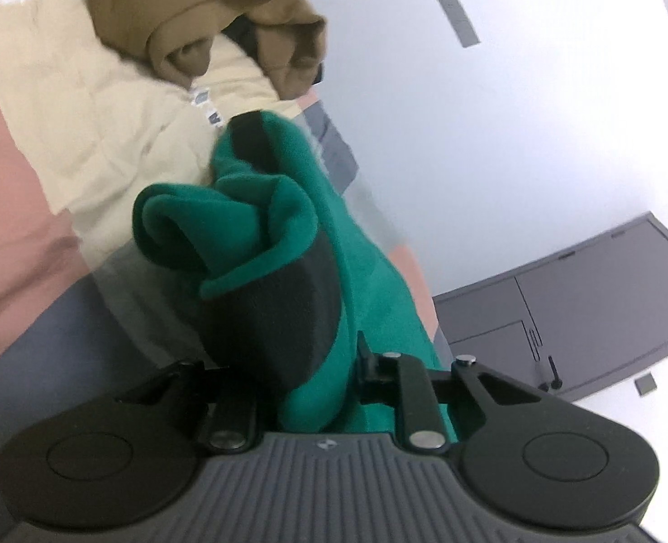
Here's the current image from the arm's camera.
Looking at this photo, would you say the cream garment seen at 116,125 is nearer to the camera than the spot at 382,60? Answer yes or no.
yes

Looking at this photo, would you say the grey cabinet seen at 578,302 is nearer to the camera than the spot at 145,268? Answer yes or no.
no

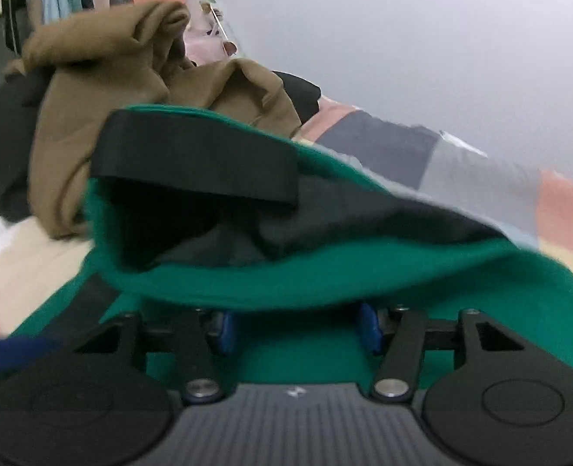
Looking at this photo, would you say the spot at 473,88 is nearer to the camera than the spot at 168,38? Answer yes or no.
no

Looking at this photo, would you say the spot at 301,13 is nearer to the camera than the patchwork cover seen at 467,165? Answer yes or no.
no

